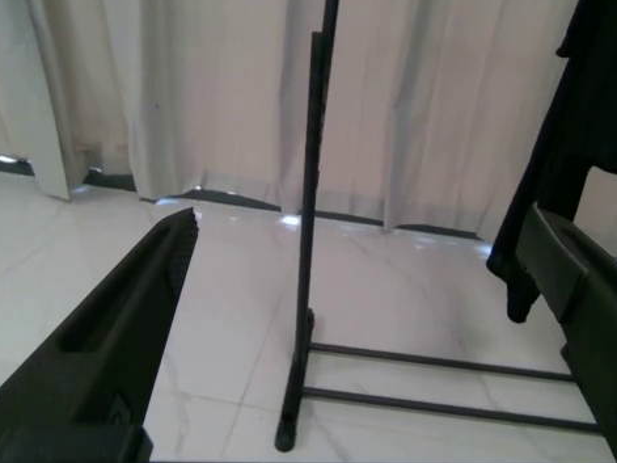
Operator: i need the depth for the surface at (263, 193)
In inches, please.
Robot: Approx. 68.0 in.
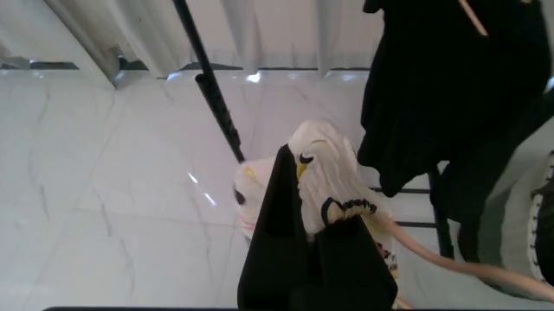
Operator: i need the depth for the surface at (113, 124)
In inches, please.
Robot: Approx. 61.4 in.
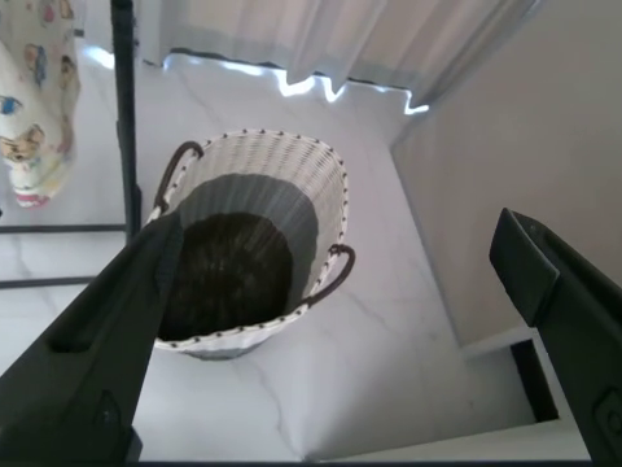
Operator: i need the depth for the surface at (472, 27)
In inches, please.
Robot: Approx. 59.2 in.
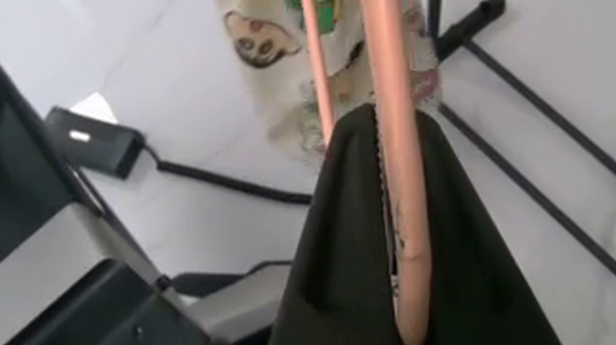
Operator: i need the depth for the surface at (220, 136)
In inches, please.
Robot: Approx. 49.6 in.
